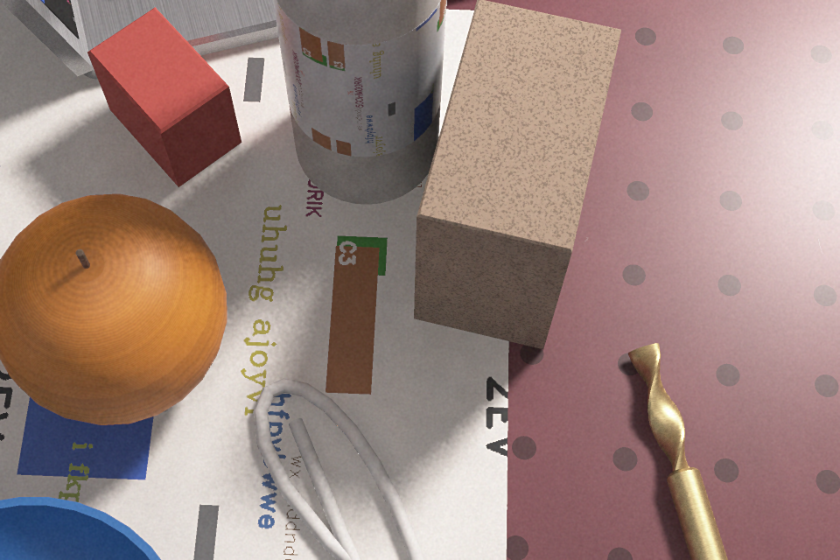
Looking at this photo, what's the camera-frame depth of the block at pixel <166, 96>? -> 49.1 centimeters
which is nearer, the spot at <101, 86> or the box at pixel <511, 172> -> the box at pixel <511, 172>
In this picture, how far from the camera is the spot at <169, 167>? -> 51.5 centimeters
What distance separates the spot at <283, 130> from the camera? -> 53.8 centimeters
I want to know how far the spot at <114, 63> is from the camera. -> 49.7 centimeters
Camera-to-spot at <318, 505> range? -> 47.5 centimeters
